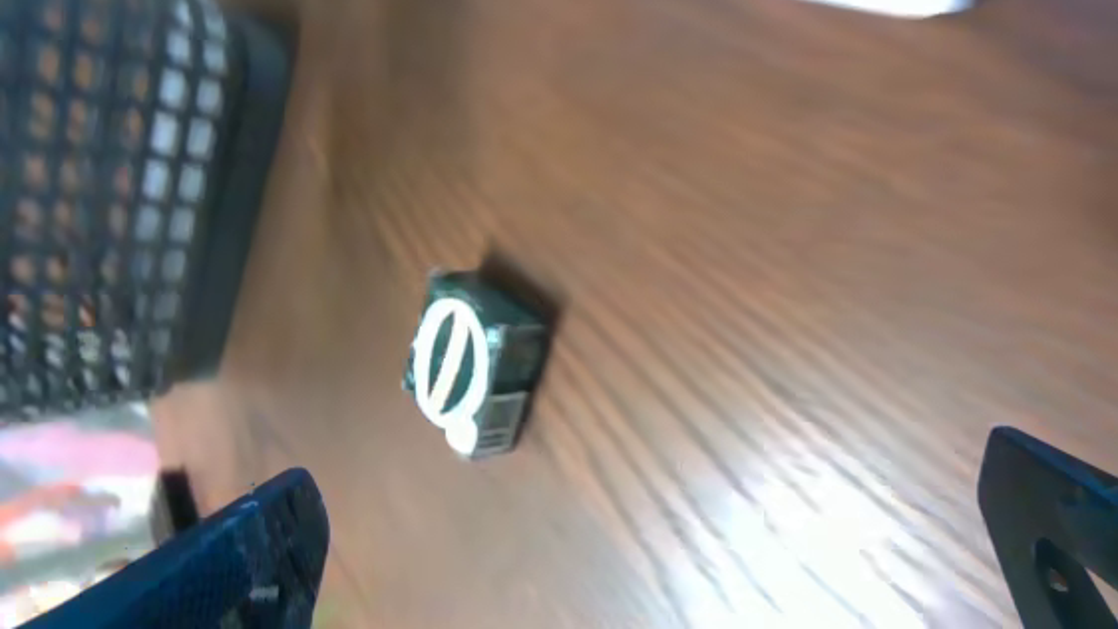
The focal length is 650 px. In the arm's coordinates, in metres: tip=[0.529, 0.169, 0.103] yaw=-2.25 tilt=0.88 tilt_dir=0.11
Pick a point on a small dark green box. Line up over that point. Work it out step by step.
Small dark green box: at (480, 349)
Going straight down, the gripper lands at: (892, 441)
Gap right in the picture ≈ -0.161 m
Gap up in the picture ≈ 0.026 m
Picture right, in the arm's axes = (cos(yaw), sin(yaw)) = (cos(-2.25), sin(-2.25)) = (-0.628, -0.778)
Picture up, in the arm's axes = (-sin(yaw), cos(yaw)) = (0.778, -0.628)
Move = gap right * picture right + gap up * picture up = -0.161 * (-0.628, -0.778) + 0.026 * (0.778, -0.628) = (0.121, 0.109) m
Target = tip + move = (0.529, 0.169) + (0.121, 0.109) = (0.650, 0.278) m
Length of the move = sqrt(0.121^2 + 0.109^2) = 0.163 m
Already lined up (within 0.02 m)? 0.163 >= 0.02, so no
